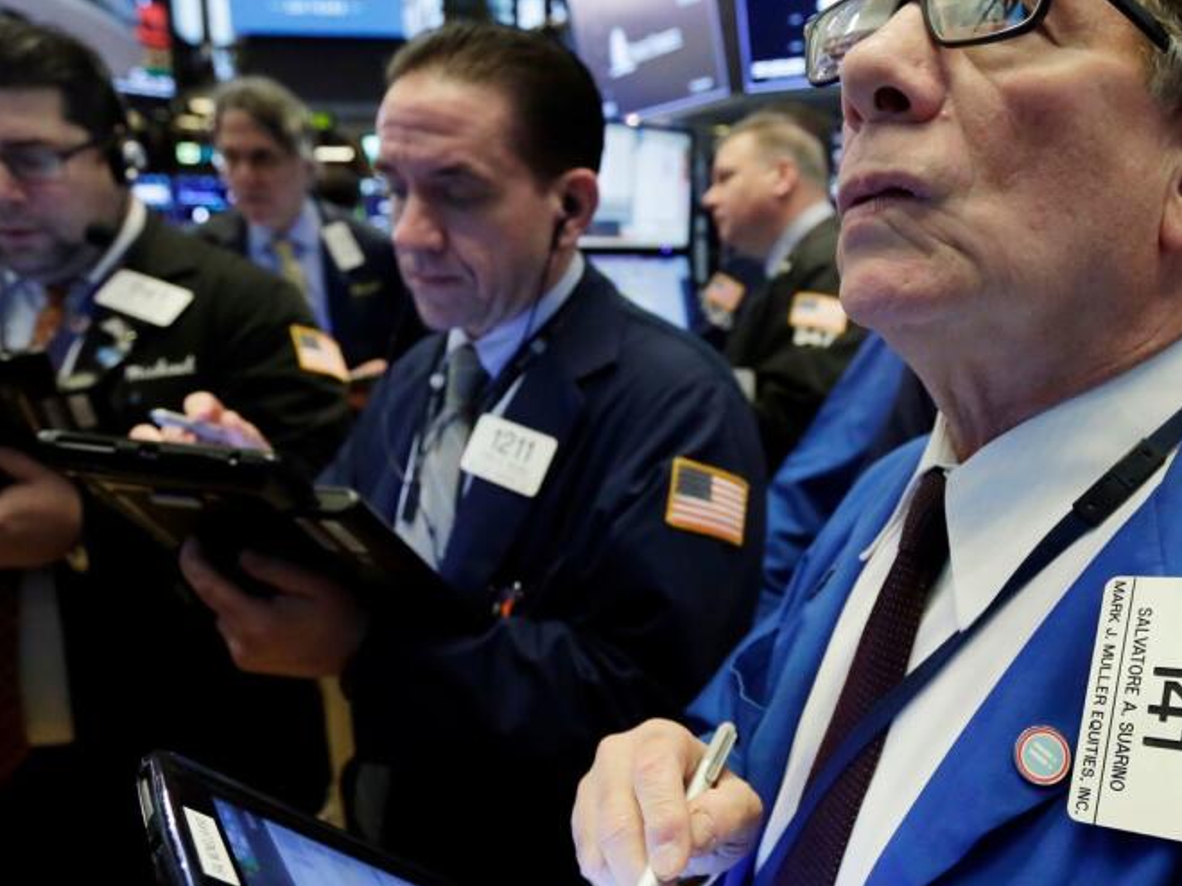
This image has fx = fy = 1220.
Q: Range to the white pen near (646,876)?
A: Approx. 20 inches.
